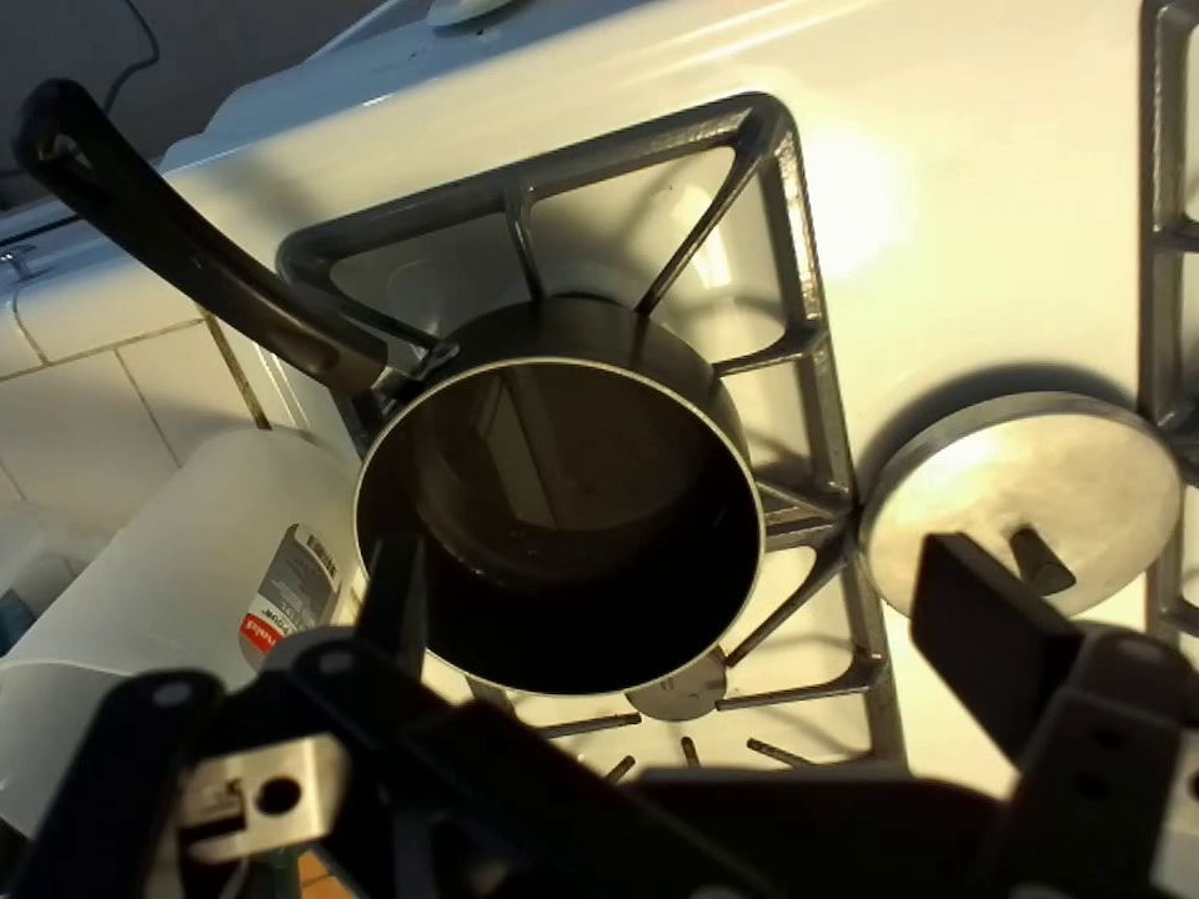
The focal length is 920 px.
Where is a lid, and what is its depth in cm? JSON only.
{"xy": [1038, 472], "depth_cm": 44.9}
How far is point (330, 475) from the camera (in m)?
0.504
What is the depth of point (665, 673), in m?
0.438
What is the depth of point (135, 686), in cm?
10.7
